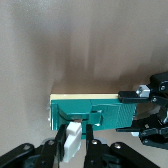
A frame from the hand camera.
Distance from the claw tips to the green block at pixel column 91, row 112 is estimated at 3.2cm.
